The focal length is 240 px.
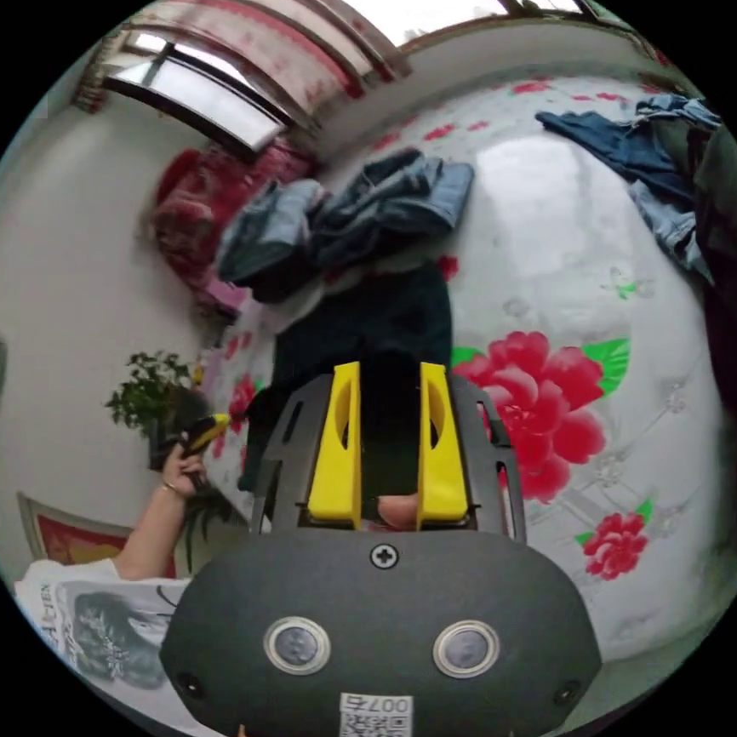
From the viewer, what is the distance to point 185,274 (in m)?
1.411

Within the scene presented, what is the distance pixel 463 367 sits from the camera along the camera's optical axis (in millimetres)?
385

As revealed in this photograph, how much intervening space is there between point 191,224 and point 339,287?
50.78 inches

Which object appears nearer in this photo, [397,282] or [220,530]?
[397,282]

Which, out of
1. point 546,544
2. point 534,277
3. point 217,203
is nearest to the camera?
point 546,544

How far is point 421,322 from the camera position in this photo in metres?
0.452

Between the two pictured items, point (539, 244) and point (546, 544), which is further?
point (539, 244)

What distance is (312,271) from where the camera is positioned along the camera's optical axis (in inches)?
32.18

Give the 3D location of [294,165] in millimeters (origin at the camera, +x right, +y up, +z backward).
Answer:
(-593, 1579, -1424)

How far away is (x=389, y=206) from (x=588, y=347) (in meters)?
0.467

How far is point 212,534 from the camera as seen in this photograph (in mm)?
1314

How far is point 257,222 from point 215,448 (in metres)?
0.960

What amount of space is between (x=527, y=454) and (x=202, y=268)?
1.930 m

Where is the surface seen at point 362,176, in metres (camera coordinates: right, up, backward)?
(-0.017, 0.475, -0.484)

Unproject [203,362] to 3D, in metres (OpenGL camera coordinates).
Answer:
(-1.089, 0.039, -1.372)

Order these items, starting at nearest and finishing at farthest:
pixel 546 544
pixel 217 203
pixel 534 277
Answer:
pixel 546 544 < pixel 534 277 < pixel 217 203

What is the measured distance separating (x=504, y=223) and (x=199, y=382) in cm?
170.4

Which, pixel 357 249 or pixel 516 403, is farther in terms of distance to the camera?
pixel 357 249

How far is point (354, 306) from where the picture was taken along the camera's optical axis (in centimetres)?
61.8

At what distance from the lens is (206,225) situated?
1.135 m

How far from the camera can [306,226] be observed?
0.688m

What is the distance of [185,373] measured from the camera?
105.2 cm

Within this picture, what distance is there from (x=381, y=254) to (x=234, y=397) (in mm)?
842
